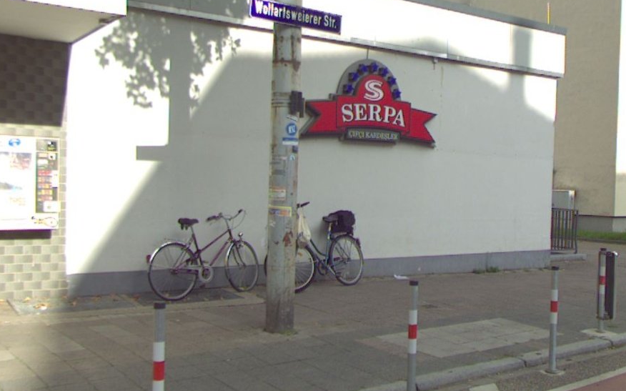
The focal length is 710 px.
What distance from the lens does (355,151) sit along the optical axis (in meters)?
10.9

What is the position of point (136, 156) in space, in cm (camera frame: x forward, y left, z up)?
(906, 224, 48)

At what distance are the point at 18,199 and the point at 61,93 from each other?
1.33 metres

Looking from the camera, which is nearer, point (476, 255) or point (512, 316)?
point (512, 316)

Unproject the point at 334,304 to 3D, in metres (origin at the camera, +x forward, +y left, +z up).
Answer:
(8.75, -0.28, -1.30)

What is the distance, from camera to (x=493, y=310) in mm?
8834

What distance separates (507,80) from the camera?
41.6 feet

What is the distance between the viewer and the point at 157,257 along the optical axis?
28.7 ft

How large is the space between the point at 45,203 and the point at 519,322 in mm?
5904

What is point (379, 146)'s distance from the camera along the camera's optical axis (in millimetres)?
11136

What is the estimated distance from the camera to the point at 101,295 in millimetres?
8679

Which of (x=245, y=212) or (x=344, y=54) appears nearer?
(x=245, y=212)

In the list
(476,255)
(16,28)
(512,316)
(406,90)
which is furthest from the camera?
(476,255)

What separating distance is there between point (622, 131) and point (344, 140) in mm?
16100

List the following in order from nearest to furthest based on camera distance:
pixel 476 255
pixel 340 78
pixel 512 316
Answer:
1. pixel 512 316
2. pixel 340 78
3. pixel 476 255

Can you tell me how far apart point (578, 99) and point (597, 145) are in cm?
176

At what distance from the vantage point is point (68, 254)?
859 cm

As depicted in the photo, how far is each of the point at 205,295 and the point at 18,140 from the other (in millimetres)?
2903

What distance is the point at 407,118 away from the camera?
11.3 meters

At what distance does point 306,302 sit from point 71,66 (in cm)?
395

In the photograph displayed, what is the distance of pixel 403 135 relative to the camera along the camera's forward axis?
1135 cm

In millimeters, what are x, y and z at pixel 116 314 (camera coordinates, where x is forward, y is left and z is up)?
(7765, 2133, -1253)
